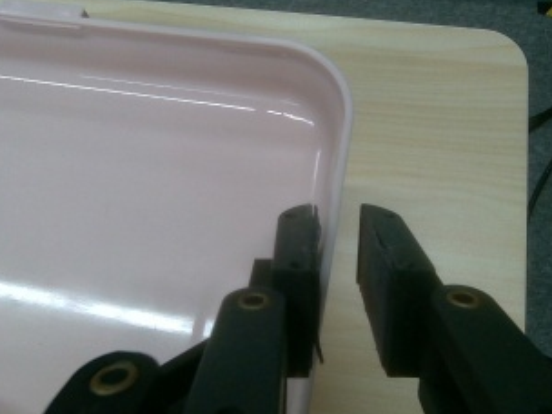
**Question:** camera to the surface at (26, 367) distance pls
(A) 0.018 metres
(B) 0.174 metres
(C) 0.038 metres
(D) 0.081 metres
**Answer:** B

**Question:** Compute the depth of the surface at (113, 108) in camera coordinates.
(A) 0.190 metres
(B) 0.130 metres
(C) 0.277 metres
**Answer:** A

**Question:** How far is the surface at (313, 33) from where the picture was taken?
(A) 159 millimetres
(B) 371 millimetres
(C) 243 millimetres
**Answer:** C

